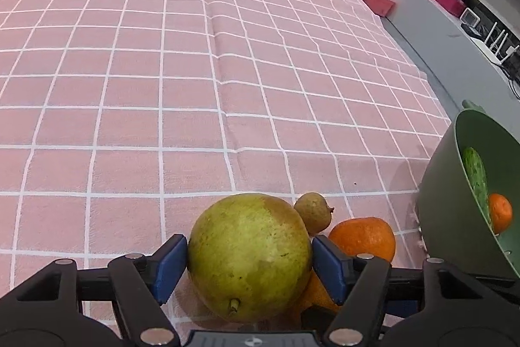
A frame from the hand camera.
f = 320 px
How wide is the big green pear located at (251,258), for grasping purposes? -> That'd be about 5.3 cm.
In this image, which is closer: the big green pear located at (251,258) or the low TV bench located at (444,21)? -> The big green pear sits closer.
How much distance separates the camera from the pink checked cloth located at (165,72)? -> That's 26.5 cm.
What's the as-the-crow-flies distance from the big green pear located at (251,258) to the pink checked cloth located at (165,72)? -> They're about 20.0 cm apart.
